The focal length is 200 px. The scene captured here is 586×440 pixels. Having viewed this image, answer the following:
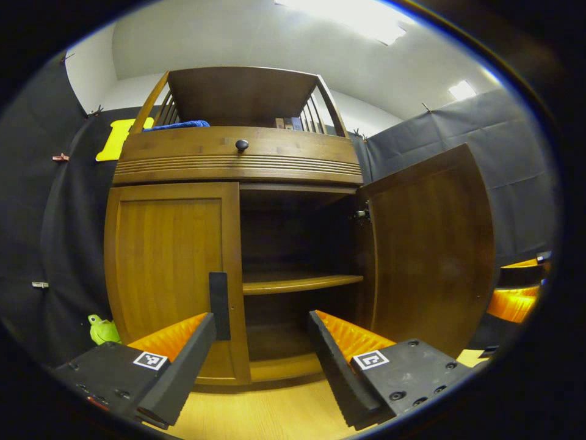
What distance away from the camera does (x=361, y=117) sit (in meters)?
1.800

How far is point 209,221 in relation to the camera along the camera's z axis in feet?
1.087

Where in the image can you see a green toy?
(102, 330)

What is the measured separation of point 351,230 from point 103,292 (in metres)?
1.007

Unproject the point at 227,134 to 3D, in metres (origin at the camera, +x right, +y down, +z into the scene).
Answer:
(-0.136, -0.215, 0.375)

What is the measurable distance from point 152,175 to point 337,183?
0.393 m

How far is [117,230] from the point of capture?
260 millimetres

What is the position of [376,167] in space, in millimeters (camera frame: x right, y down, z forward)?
(569, -389, 1189)

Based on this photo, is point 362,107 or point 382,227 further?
point 362,107

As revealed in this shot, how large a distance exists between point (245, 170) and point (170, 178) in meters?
0.150

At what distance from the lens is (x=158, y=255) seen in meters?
0.287

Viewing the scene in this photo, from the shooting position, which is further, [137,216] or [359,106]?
[359,106]

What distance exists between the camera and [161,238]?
0.295 meters

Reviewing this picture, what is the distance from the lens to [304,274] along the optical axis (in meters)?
0.494

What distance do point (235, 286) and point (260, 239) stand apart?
384 millimetres

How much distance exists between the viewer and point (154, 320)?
25.6 centimetres

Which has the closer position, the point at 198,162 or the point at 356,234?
the point at 198,162

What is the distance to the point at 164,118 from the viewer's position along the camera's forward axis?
50.3cm
